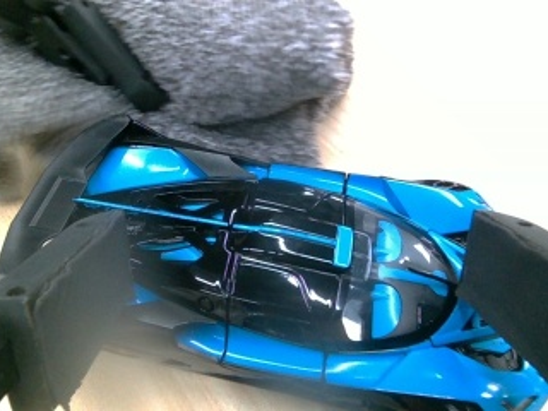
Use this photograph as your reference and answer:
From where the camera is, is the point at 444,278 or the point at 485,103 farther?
the point at 485,103

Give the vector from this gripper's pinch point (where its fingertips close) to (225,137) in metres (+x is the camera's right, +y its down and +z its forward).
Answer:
(-0.022, -0.030, 0.017)

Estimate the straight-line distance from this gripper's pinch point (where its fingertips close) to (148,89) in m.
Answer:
0.064

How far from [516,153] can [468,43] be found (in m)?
0.075

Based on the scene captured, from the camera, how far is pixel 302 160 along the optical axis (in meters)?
0.136

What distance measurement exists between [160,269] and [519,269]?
0.081 metres

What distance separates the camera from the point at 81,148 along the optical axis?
0.379 ft

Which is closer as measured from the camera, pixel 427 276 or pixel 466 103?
pixel 427 276

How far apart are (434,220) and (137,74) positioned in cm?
10.2

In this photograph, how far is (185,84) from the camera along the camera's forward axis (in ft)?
0.385

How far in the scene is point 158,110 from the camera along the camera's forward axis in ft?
0.410

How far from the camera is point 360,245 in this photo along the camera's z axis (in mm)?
98

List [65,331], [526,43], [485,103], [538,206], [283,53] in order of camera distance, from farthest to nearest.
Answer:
[526,43], [485,103], [538,206], [283,53], [65,331]

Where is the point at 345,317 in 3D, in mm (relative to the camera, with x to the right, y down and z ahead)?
(17, 27, 91)

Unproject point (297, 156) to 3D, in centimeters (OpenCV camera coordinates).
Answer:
(0.8, -1.8, 13.5)

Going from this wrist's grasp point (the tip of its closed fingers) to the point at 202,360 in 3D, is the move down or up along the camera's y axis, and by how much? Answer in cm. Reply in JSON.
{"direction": "down", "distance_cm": 3.2}

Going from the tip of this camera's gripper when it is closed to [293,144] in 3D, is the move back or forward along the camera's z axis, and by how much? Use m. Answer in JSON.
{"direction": "forward", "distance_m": 0.022}

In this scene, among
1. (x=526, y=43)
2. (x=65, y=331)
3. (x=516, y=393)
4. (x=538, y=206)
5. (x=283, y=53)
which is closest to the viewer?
(x=65, y=331)

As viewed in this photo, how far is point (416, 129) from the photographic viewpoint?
16.3 cm

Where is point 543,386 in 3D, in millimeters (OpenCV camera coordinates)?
(57, 38, 80)

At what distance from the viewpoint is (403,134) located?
0.529ft

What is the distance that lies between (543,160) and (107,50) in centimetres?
16.8

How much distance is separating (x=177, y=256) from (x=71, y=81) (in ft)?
0.238

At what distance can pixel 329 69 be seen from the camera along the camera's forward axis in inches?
4.22

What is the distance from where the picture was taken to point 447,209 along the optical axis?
11.1 cm

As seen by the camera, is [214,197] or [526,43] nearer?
[214,197]

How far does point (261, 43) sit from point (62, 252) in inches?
3.07
